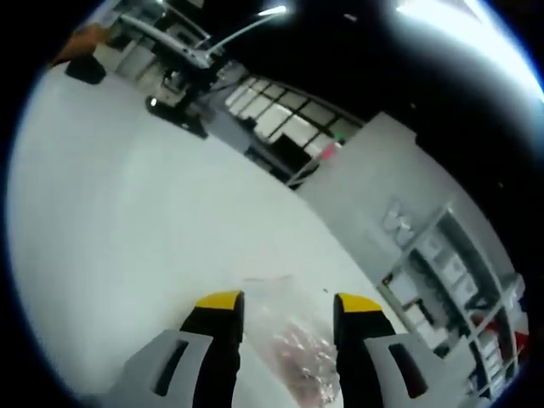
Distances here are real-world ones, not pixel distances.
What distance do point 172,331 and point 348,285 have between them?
0.453 metres

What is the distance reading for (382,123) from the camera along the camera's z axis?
246.8 cm

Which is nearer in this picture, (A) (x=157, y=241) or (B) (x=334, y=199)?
(A) (x=157, y=241)

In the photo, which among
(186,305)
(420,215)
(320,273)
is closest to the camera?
(186,305)

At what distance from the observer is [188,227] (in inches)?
6.38

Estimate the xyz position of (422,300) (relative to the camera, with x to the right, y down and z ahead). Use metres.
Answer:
(1.718, 1.122, 1.500)

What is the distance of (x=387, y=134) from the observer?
2397mm

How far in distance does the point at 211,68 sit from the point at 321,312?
611 mm

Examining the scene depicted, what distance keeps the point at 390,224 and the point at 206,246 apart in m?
2.468

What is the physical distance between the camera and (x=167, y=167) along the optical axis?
0.648 ft

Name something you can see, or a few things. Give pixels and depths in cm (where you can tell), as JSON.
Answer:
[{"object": "clear bag", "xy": [293, 344]}, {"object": "white counter", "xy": [128, 212], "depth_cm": 10.8}]

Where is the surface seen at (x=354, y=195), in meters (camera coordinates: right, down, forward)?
(1.033, -0.210, 2.458)

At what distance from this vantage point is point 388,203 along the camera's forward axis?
217.4cm

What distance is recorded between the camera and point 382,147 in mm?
2397

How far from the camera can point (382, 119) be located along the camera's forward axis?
247.0 centimetres

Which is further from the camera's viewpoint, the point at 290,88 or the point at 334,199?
the point at 290,88

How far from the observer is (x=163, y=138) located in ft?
0.778

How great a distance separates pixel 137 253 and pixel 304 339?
0.572 ft
